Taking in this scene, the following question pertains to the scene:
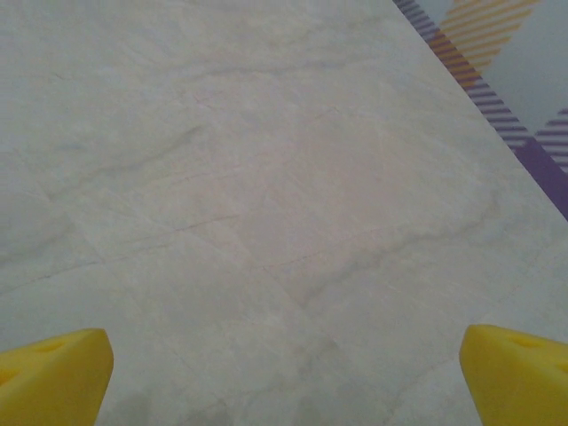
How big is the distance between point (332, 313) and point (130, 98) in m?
0.180

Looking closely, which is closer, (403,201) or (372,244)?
(372,244)

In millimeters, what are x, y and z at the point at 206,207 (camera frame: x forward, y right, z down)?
(191, -40, -4)

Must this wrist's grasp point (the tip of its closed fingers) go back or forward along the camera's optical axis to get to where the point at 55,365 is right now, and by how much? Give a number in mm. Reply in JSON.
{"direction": "back", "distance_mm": 19}

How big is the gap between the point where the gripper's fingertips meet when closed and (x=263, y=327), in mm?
72

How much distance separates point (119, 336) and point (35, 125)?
134mm

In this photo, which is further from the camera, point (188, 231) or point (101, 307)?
point (188, 231)

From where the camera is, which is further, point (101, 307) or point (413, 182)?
point (413, 182)

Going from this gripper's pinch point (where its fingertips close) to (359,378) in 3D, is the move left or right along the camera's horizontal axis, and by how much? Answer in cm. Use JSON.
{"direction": "right", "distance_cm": 3.5}

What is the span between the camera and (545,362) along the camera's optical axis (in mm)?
70

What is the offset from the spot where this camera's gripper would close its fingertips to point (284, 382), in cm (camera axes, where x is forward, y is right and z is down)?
(5.8, 0.1, 3.8)

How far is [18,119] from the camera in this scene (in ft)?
0.646

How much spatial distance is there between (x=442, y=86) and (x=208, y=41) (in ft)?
0.673

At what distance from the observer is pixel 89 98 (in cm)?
21.6

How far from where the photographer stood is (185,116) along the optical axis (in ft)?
0.737

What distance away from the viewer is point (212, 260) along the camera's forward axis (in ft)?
0.573

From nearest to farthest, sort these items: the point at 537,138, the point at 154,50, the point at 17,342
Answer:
the point at 17,342, the point at 154,50, the point at 537,138

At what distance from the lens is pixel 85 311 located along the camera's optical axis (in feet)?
0.492

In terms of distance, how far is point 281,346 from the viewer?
0.521 feet

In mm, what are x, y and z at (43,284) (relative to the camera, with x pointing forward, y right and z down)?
(152, -104, 31)

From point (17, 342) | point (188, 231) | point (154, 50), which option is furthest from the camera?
point (154, 50)

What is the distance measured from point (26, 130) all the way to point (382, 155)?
22.0cm

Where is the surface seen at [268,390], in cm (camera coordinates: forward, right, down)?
(14.8, -0.5, 7.5)

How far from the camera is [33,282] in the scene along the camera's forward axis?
0.152 metres

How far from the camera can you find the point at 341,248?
0.194m

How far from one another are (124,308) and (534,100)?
14.64 inches

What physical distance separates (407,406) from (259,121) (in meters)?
0.184
